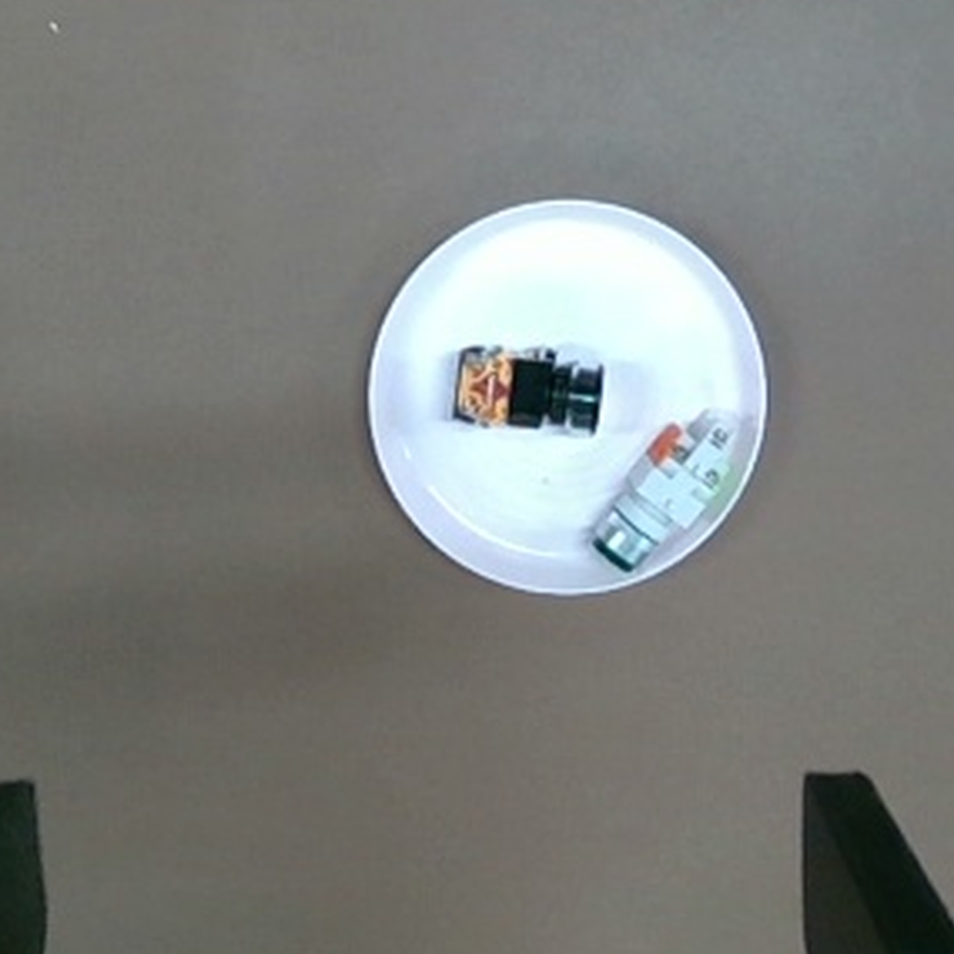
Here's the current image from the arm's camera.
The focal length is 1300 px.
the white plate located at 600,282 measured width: 0.185 meters
